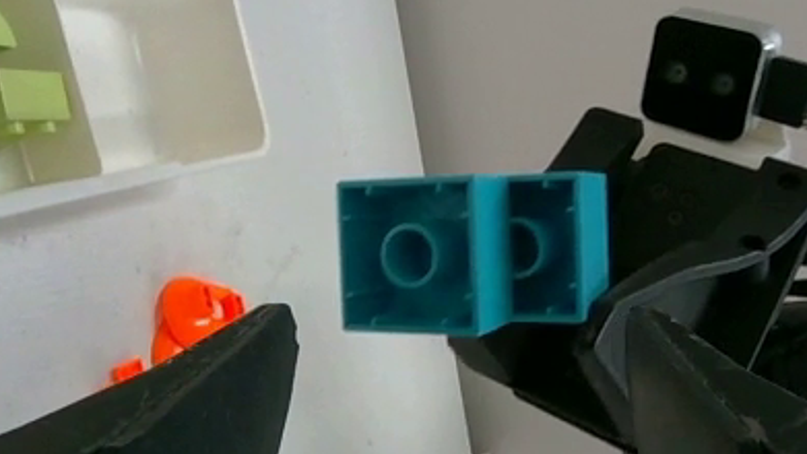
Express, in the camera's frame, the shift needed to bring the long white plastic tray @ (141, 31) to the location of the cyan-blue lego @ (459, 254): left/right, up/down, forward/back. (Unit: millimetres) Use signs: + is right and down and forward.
180, 110, -257

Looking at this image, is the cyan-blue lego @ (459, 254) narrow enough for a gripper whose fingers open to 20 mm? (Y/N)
N

